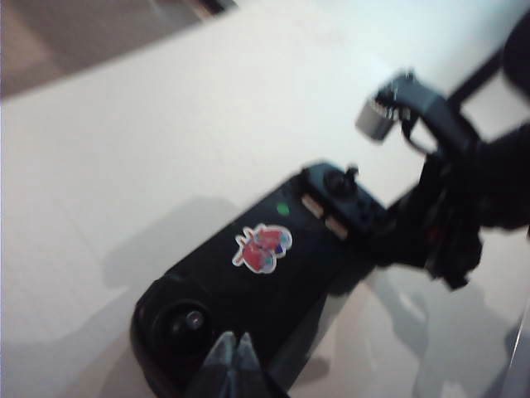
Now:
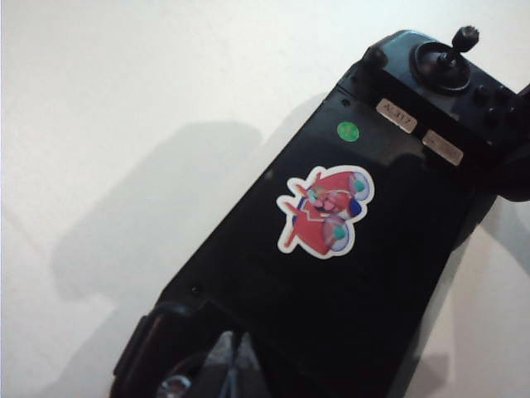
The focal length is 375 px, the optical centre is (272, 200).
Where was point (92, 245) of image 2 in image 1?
[122, 251]
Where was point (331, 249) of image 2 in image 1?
[262, 269]
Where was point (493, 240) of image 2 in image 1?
[370, 292]
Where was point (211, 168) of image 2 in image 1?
[199, 219]
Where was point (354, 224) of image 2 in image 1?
[277, 259]
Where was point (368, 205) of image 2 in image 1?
[287, 250]
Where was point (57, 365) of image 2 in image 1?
[92, 315]
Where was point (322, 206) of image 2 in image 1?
[261, 245]
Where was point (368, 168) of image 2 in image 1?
[290, 231]
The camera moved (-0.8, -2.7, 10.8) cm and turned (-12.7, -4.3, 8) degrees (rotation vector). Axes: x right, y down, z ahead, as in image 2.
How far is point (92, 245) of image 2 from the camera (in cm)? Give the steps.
Match in image 1: (122, 251)
Lens distortion: small
With the camera's turn undone = (122, 251) rotated by (12.7, 4.3, -8) degrees = (158, 185)
Disparity in x = 158 - 92 = 66 px
Pixels from centre = 158 - 272 = -114 px
Depth = (focal length * move right - pixels from centre * move ahead) / disparity = (375 * (-0.8) - (-114) * 10.8) / 66 = (-300 - (-1231.2)) / 66 = 931.2 / 66 = 14.1 cm
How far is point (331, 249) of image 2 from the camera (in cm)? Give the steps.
Match in image 1: (262, 269)
Lens distortion: small
With the camera's turn undone = (262, 269) rotated by (12.7, 4.3, -8) degrees = (294, 184)
Disparity in y = 184 - 249 = -65 px
Pixels from centre = 184 - 200 = -16 px
Depth = (focal length * move down - pixels from centre * move ahead) / disparity = (375 * (-2.7) - (-16) * 10.8) / (-65) = (-1012.5 - (-172.8)) / (-65) = -839.7 / (-65) = 12.9 cm
